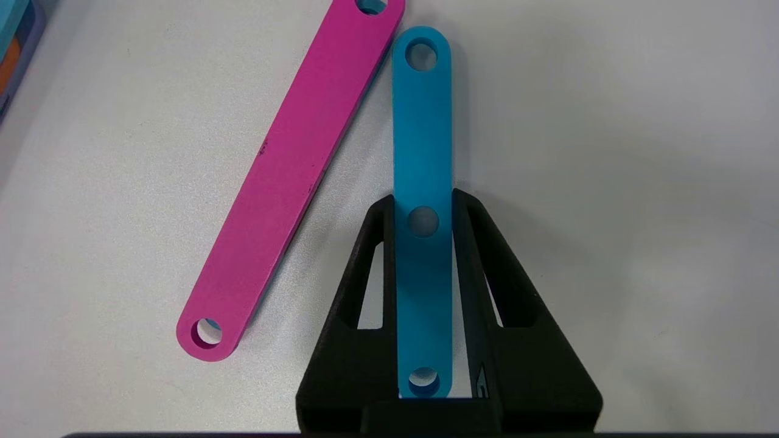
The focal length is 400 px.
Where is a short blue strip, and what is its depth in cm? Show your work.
Pixel: (423, 201)
Edges: (395, 212), (451, 211)
Size in pixels = sqrt((451 - 395)^2 + (212 - 211)^2) = 56 px
Physical size: about 1.7 cm
Distance from the camera = focal length * physical size / size in pixels = 400 * 1.7 / 56 = 12.1 cm
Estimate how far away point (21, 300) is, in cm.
12.8
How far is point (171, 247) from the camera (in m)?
0.127
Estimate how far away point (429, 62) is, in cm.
12.5
